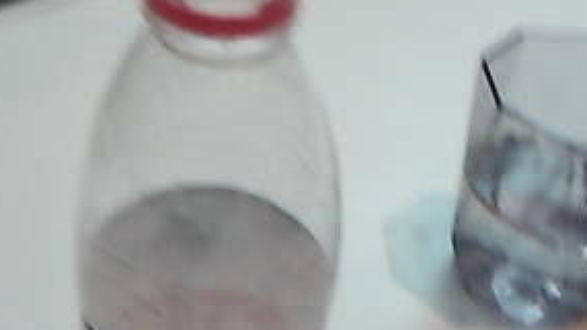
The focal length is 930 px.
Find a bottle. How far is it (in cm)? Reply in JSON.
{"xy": [210, 203], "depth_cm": 19.2}
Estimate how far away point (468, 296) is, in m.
0.407
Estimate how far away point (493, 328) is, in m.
0.393
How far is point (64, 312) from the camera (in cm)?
38.1
